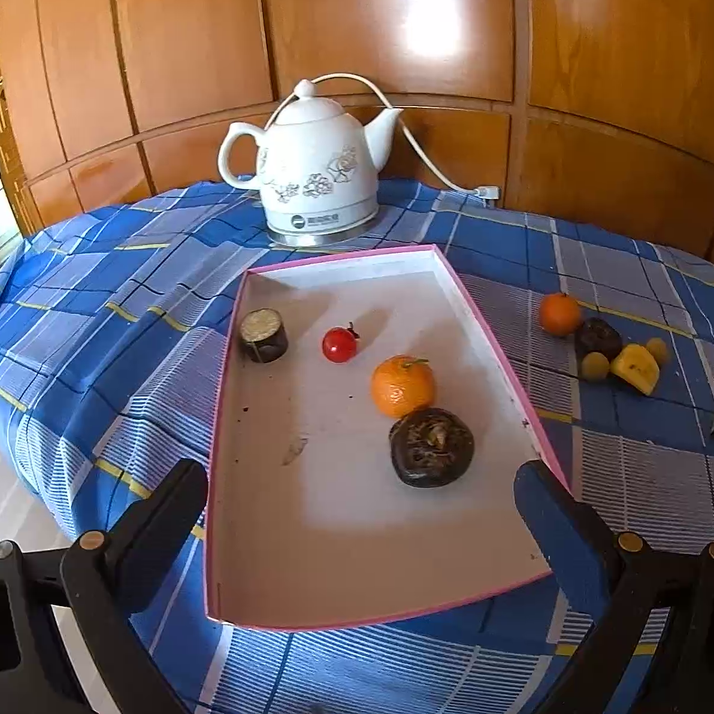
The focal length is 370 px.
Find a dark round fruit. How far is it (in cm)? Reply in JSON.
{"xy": [432, 445], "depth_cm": 19.5}
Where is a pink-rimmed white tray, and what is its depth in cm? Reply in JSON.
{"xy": [339, 535], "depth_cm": 18.6}
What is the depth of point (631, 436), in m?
0.215
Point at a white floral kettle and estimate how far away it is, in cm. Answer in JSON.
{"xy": [315, 175], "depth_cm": 37.3}
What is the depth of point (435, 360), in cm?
27.6
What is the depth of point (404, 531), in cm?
18.6
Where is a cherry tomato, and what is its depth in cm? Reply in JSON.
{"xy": [339, 344], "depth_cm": 26.9}
